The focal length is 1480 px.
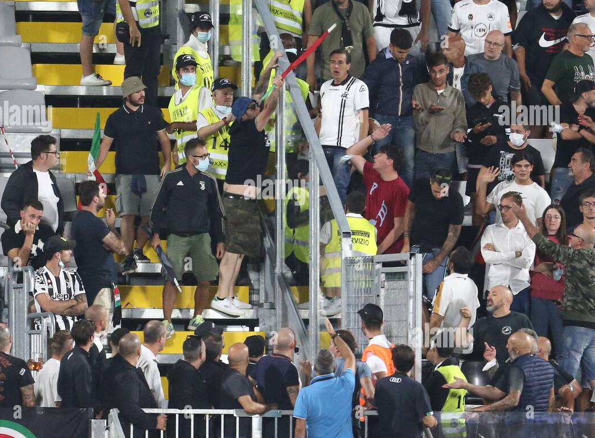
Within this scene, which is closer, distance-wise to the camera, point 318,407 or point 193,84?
point 318,407

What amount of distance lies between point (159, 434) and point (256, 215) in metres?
2.13

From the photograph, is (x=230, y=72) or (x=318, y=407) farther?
(x=230, y=72)

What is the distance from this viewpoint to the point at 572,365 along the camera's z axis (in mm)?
11669

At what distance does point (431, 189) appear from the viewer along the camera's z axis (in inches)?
475

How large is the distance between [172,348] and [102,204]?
4.09 ft

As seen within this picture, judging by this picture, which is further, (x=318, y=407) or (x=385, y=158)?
(x=385, y=158)

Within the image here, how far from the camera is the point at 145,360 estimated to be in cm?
1025

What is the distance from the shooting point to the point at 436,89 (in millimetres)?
12776

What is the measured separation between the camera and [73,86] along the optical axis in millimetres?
12931

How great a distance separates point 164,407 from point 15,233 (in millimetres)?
1884

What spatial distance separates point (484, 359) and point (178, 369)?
112 inches

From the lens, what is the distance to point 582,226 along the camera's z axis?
1228 centimetres

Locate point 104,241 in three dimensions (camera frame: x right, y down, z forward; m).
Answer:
(-1.44, 0.17, 11.07)

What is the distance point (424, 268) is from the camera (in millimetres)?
11893

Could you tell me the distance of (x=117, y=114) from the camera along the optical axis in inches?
470

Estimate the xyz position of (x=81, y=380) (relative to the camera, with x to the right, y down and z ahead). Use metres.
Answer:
(-1.47, 1.09, 10.02)

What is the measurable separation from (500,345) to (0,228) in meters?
4.07

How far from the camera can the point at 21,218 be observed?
11.0m

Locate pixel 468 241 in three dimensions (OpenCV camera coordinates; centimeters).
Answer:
(146, 19, 1263)

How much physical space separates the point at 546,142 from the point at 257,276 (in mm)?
3270
